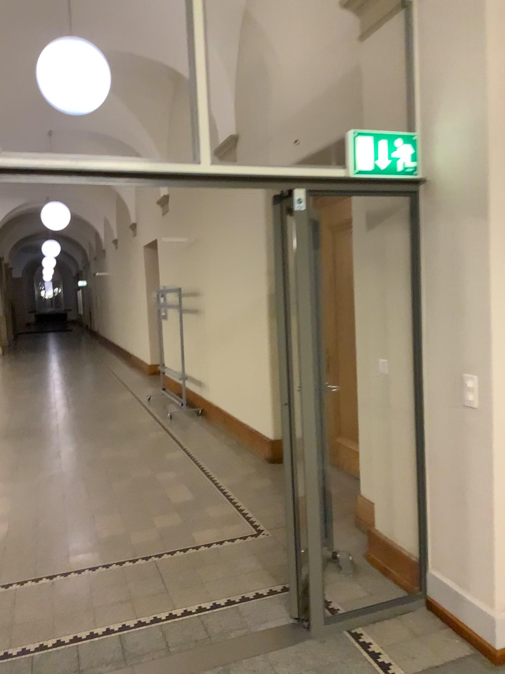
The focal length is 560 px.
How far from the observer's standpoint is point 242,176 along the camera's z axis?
2416 mm

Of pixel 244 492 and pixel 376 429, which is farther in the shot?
pixel 244 492

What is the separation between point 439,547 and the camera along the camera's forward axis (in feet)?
9.07

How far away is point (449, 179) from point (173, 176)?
1.22 meters

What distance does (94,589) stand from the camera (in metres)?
3.15

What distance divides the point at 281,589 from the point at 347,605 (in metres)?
0.41

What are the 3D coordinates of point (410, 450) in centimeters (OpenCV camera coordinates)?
(83, 63, 290)

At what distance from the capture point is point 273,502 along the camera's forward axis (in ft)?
14.1

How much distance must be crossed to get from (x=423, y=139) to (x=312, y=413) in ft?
4.55

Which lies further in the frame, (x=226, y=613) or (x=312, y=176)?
(x=226, y=613)

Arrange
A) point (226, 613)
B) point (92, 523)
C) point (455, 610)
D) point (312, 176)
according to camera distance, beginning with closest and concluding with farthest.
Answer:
1. point (312, 176)
2. point (455, 610)
3. point (226, 613)
4. point (92, 523)

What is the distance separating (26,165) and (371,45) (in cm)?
196

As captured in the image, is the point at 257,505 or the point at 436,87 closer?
the point at 436,87

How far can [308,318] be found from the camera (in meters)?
2.57

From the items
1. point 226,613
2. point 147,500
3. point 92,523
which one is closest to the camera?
point 226,613

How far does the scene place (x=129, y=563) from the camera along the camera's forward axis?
3439 mm

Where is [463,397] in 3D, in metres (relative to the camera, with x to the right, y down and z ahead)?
(0.95, 0.30, 2.50)

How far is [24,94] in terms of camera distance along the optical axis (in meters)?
2.12

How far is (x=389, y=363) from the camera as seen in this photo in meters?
3.02

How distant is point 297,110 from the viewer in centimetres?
432

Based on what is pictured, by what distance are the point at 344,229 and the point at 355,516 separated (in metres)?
1.88

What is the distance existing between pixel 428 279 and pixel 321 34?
7.22 ft

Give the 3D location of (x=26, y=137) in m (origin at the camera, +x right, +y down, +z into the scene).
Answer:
(-0.87, -0.74, 2.15)
